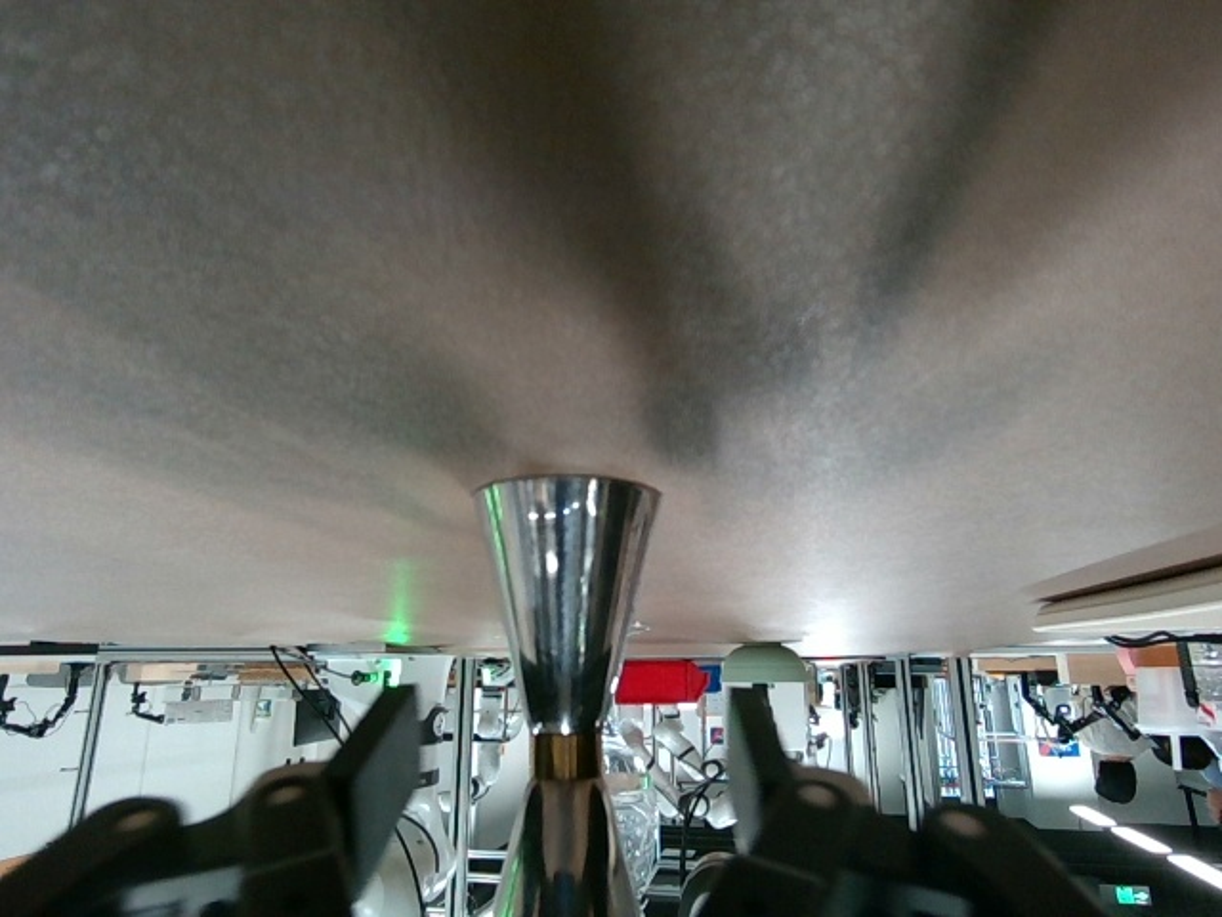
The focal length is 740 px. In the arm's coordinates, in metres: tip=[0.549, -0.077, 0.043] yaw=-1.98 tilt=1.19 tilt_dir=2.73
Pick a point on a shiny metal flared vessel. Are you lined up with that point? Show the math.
Shiny metal flared vessel: at (568, 575)
Where the gripper would land, going straight down: (568, 518)
Error right in the image: about 0.002 m
Error up in the image: about 0.029 m (measured in the arm's xy plane; from this camera angle, the point appears below the landing spot)
Image right, in the arm's axes = (cos(yaw), sin(yaw)) = (cos(-1.98), sin(-1.98)) = (-0.398, -0.917)
Image up, in the arm's axes = (-sin(yaw), cos(yaw)) = (0.917, -0.398)
Move = error right * image right + error up * image up = 0.002 * (-0.398, -0.917) + 0.029 * (0.917, -0.398) = (0.026, -0.013) m
Target = tip + move = (0.549, -0.077) + (0.026, -0.013) = (0.575, -0.090) m
Distance to move = sqrt(0.026^2 + (-0.013)^2) = 0.029 m
Lined up (within 0.02 m)? 0.029 >= 0.02, so no
